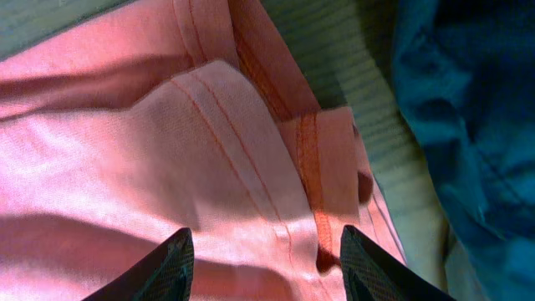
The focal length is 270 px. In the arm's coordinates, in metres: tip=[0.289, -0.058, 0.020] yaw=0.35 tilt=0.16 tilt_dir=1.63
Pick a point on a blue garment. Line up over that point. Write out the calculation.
Blue garment: at (463, 61)
Spot straight below the gripper: (263, 233)
Gap right in the picture ≈ 0.065 m
Gap up in the picture ≈ 0.064 m
Picture right, in the arm's axes = (cos(yaw), sin(yaw)) = (cos(0.35), sin(0.35)) = (0.939, 0.343)
Picture up, in the arm's axes = (-sin(yaw), cos(yaw)) = (-0.343, 0.939)
Move = gap right × picture right + gap up × picture up = 0.065 × (0.939, 0.343) + 0.064 × (-0.343, 0.939) = (0.039, 0.082) m
New position = tip + move = (0.289, -0.058) + (0.039, 0.082) = (0.328, 0.024) m
Length of the move = √(0.039² + 0.082²) = 0.091 m
Already lined up (within 0.02 m)? 0.091 ≥ 0.02, so no
